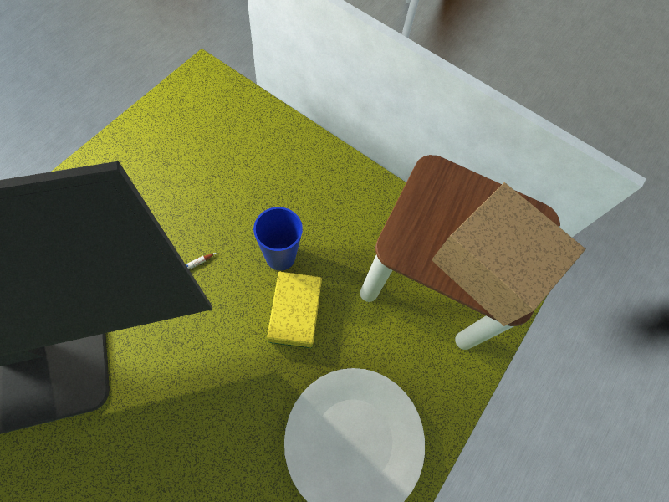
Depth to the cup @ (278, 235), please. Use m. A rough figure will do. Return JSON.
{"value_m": 0.71}
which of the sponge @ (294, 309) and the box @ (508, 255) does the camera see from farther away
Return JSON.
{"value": "sponge"}
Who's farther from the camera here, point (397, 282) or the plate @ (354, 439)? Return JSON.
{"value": "point (397, 282)"}
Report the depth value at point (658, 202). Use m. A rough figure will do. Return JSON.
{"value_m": 1.65}
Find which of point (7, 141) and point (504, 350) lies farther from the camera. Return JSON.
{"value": "point (7, 141)"}
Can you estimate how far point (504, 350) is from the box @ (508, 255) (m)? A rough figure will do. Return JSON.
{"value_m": 0.28}
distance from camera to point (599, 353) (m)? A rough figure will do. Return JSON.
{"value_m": 1.41}
